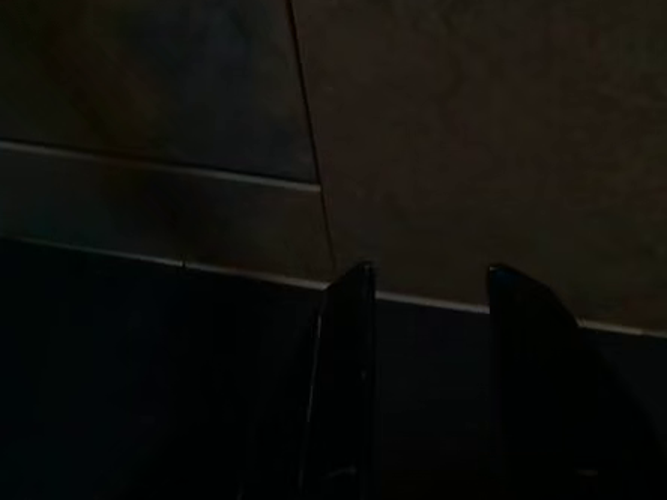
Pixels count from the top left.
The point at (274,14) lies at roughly 11.3 inches from the camera.
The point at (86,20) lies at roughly 12.6 inches from the camera.
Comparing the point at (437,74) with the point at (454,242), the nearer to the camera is the point at (437,74).
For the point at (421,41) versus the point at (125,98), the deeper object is the point at (125,98).
